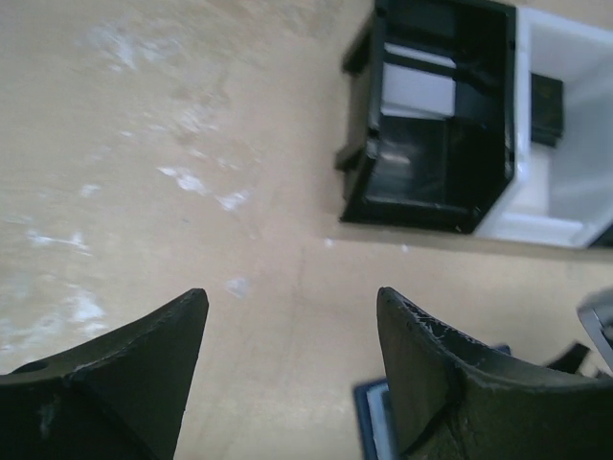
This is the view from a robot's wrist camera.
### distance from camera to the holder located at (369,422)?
315 millimeters.

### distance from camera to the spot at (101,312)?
275 millimeters.

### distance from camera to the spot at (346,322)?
319 millimeters.

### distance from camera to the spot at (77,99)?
282 millimeters.

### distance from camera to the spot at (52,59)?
280 millimeters.

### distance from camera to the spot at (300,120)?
323 millimeters.

